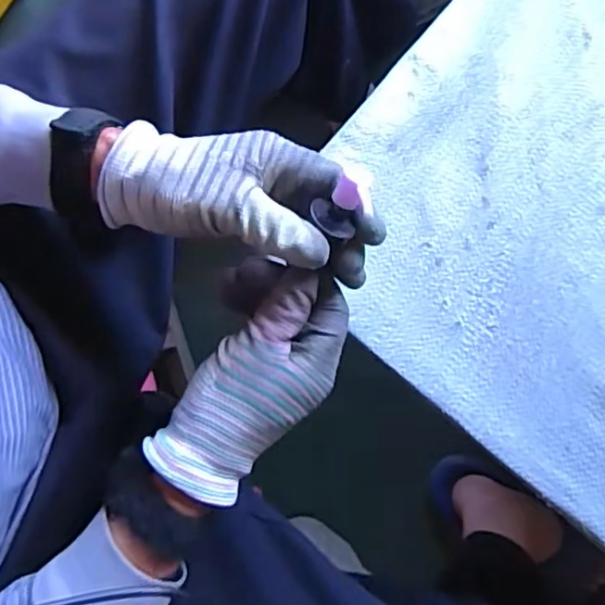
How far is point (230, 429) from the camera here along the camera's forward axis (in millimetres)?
343

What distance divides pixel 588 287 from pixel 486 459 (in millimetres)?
458

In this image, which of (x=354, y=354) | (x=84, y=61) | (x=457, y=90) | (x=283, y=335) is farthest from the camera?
(x=354, y=354)

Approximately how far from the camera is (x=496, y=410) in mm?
438

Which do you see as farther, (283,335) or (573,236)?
(573,236)

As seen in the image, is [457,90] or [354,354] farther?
[354,354]

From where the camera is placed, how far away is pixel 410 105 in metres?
0.454

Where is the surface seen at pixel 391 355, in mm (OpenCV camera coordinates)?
(66, 33, 442)

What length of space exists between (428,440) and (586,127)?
20.96 inches

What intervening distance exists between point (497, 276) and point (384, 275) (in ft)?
0.280

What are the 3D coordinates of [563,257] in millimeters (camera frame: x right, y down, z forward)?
(200, -37, 441)

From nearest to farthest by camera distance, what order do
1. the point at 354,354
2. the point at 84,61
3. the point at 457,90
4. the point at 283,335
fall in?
the point at 283,335 < the point at 84,61 < the point at 457,90 < the point at 354,354

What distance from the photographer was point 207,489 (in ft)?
1.125

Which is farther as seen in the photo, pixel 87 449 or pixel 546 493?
pixel 546 493

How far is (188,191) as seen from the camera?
32.0cm

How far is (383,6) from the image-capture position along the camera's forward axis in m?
0.586

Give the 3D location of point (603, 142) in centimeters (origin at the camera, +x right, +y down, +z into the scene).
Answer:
(24.6, -13.1, 44.7)

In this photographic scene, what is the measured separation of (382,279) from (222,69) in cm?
20.5

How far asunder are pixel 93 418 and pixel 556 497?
1.017 ft

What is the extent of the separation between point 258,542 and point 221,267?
452mm

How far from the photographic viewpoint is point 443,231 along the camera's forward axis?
0.445 metres

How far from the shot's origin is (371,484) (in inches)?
33.93

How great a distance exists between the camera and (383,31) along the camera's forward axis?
1.991 feet
